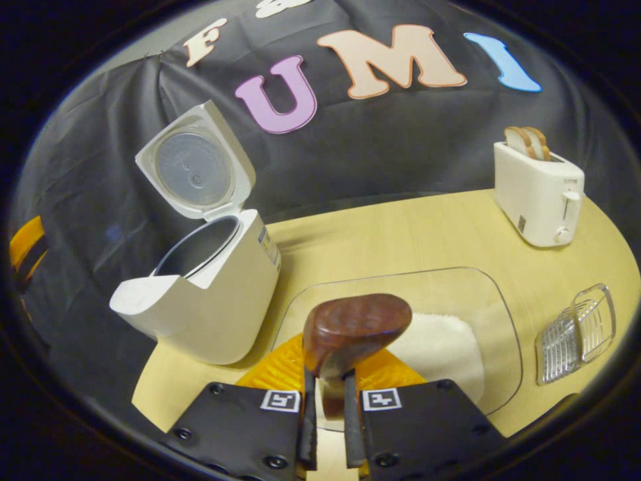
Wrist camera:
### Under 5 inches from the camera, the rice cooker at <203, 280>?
No.

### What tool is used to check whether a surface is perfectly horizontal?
A spirit level

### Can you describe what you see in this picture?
A gripper holds a brown wooden object over a light wood table with a white rice cooker, a toaster with bread and a metal wire item, in front of a black cloth with colourful letters.

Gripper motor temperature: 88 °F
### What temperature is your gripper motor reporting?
The gripper motor is reporting 88 °F.

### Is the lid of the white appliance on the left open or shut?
It is open

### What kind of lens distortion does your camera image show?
Strong fisheye distortion

